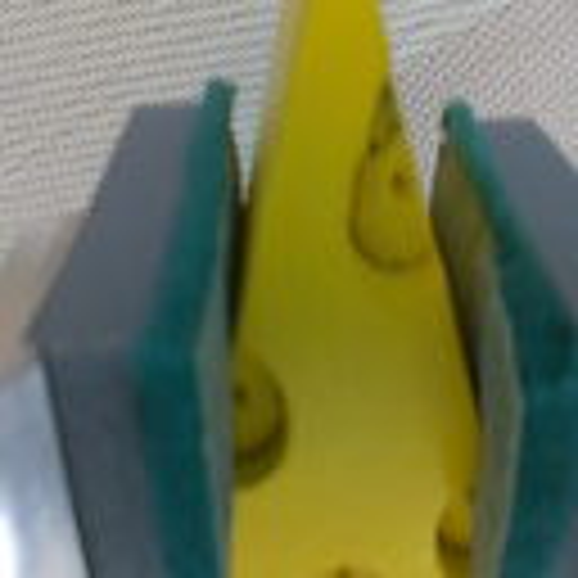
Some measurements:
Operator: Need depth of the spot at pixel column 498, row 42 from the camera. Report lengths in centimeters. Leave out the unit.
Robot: 14.3
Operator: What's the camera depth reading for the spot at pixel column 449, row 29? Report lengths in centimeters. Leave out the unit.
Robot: 14.2
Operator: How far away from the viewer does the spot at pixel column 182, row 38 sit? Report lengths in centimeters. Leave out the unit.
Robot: 13.5
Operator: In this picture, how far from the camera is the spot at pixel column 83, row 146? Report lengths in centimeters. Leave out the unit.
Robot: 14.2
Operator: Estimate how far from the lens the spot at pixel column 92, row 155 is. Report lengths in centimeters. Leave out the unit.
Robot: 14.3
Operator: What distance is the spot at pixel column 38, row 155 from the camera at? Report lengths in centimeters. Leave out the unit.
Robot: 14.1
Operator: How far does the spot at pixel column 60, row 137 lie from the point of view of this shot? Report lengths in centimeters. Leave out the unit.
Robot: 14.1
